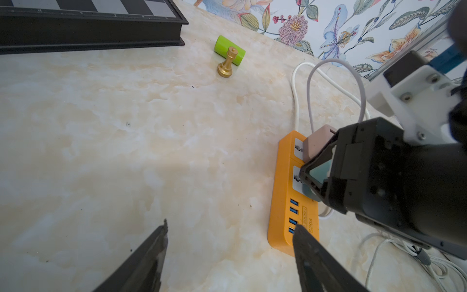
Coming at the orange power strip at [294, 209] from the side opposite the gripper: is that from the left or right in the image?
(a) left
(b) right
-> b
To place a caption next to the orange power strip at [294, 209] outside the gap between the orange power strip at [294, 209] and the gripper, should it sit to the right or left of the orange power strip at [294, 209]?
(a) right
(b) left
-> a
